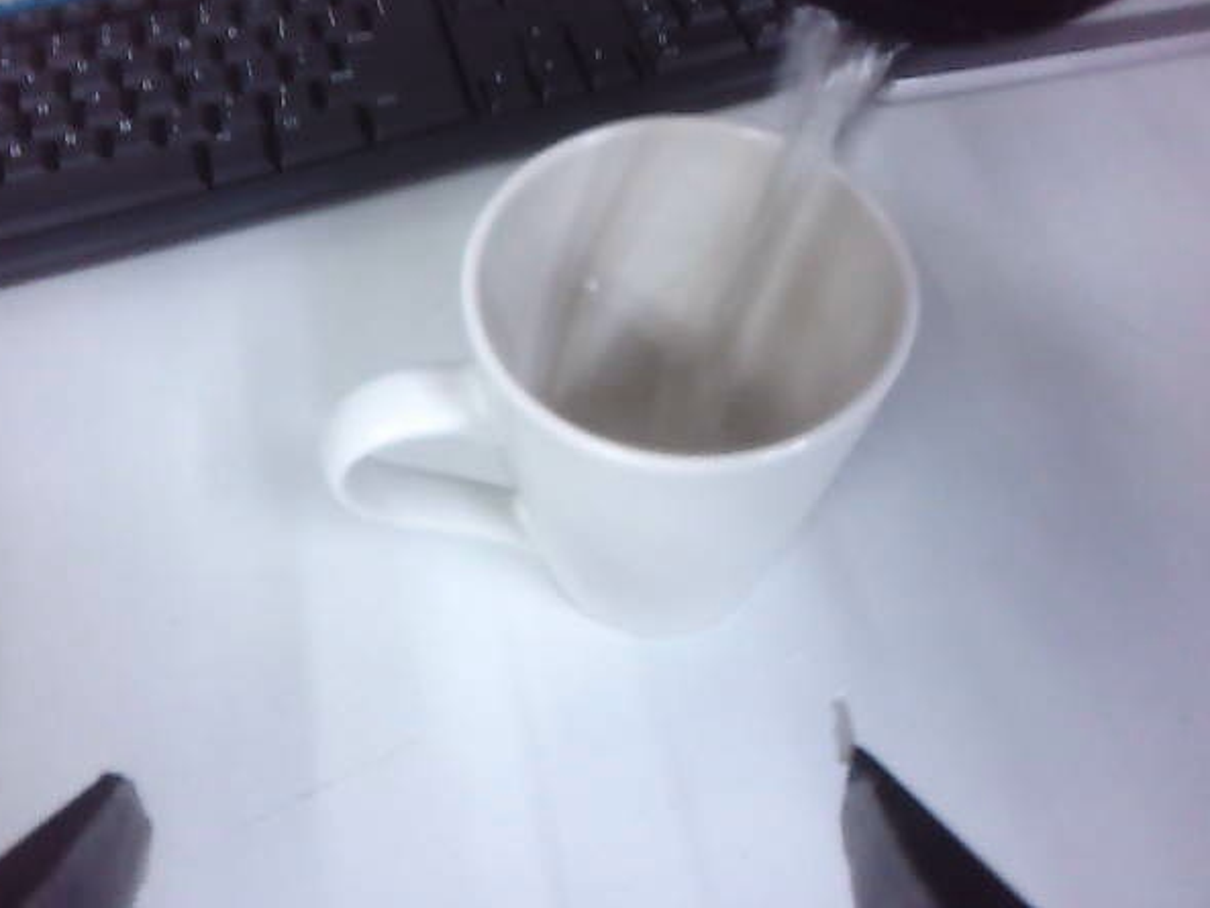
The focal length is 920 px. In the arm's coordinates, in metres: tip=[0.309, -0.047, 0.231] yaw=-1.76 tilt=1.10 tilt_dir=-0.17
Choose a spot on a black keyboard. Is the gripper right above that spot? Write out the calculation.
Black keyboard: pixel (213, 72)
Spot straight below the gripper: below the image
Error right in the image ≈ -0.135 m
Error up in the image ≈ 0.280 m
Image right, in the arm's axes = (cos(yaw), sin(yaw)) = (cos(-1.76), sin(-1.76)) = (-0.188, -0.982)
Image up, in the arm's axes = (-sin(yaw), cos(yaw)) = (0.982, -0.188)
Move = error right × image right + error up × image up = -0.135 × (-0.188, -0.982) + 0.280 × (0.982, -0.188) = (0.300, 0.080) m
Target = tip + move = (0.309, -0.047) + (0.300, 0.080) = (0.609, 0.033) m
Distance to move = √(0.300² + 0.080²) = 0.310 m
Lined up (within 0.02 m)? 0.310 ≥ 0.02, so no
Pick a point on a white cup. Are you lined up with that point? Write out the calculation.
White cup: pixel (690, 380)
Spot straight below the gripper: below the image
Error right in the image ≈ 0.036 m
Error up in the image ≈ 0.134 m
Image right, in the arm's axes = (cos(yaw), sin(yaw)) = (cos(-1.76), sin(-1.76)) = (-0.188, -0.982)
Image up, in the arm's axes = (-sin(yaw), cos(yaw)) = (0.982, -0.188)
Move = error right × image right + error up × image up = 0.036 × (-0.188, -0.982) + 0.134 × (0.982, -0.188) = (0.125, -0.061) m
Target = tip + move = (0.309, -0.047) + (0.125, -0.061) = (0.434, -0.108) m
Distance to move = √(0.125² + (-0.061)²) = 0.139 m
Lined up (within 0.02 m)? 0.139 ≥ 0.02, so no
